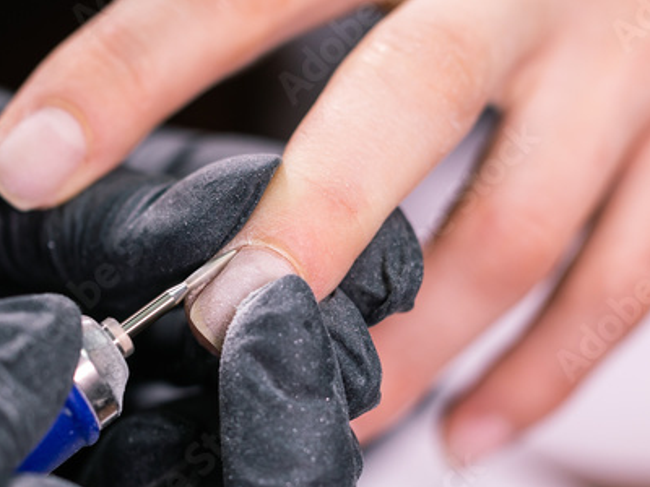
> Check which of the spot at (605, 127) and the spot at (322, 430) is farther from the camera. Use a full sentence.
Of the spot at (605, 127) and the spot at (322, 430), the more distant from the viewpoint is the spot at (605, 127).
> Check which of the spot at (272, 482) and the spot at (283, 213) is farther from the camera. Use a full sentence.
Of the spot at (272, 482) and the spot at (283, 213), the more distant from the viewpoint is the spot at (283, 213).
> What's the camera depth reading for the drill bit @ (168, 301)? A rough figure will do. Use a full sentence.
From the lens, the drill bit @ (168, 301) is about 0.14 m away.
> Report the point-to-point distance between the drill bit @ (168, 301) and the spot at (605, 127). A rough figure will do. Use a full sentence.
The estimated distance from the spot at (605, 127) to the drill bit @ (168, 301) is 0.10 m.
